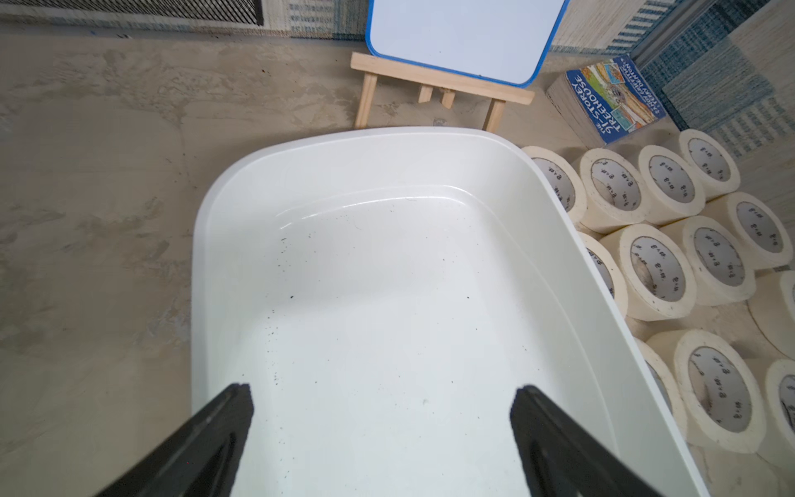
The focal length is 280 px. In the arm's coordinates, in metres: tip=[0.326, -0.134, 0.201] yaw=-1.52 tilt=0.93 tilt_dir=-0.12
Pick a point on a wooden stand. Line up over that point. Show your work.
Wooden stand: pixel (377, 66)
Spot straight below the gripper: (343, 388)
Offset right in the picture ≈ 0.009 m
Offset up in the picture ≈ 0.288 m
Picture right, in the arm's axes = (cos(yaw), sin(yaw)) = (cos(-1.52), sin(-1.52)) = (0.051, -0.999)
Picture up, in the arm's axes = (-sin(yaw), cos(yaw)) = (0.999, 0.051)
Move = offset right × picture right + offset up × picture up = 0.009 × (0.051, -0.999) + 0.288 × (0.999, 0.051) = (0.288, 0.006) m
Goal = tip + move = (0.326, -0.134) + (0.288, 0.006) = (0.614, -0.128) m
Distance to move = √(0.288² + 0.006²) = 0.288 m
Lined up already (within 0.02 m)? 0.288 ≥ 0.02, so no
